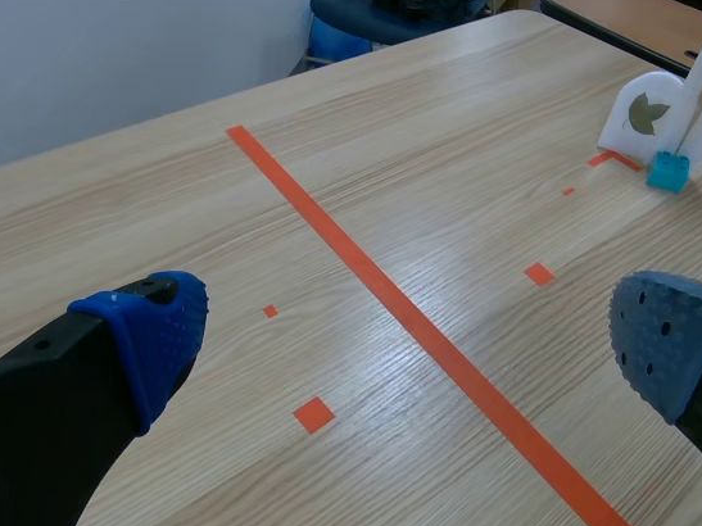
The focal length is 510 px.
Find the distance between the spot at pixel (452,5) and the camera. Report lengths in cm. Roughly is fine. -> 154 cm
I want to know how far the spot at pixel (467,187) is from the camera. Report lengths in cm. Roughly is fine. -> 48 cm
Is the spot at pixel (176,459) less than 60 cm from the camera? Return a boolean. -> true
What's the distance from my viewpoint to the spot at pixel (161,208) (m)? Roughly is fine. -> 0.45 m
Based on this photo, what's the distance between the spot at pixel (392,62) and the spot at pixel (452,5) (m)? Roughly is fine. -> 1.07 m
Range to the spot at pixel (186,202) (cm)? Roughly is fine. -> 46 cm
